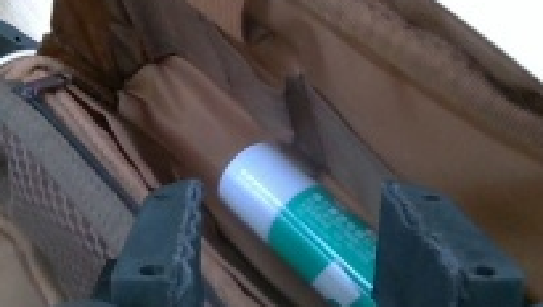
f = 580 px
### What distance separates the green-and-white tube at x=303, y=226 from the camera in centimetres? No need to be exact.
18 centimetres

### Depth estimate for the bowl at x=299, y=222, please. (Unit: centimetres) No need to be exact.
Bowl not visible

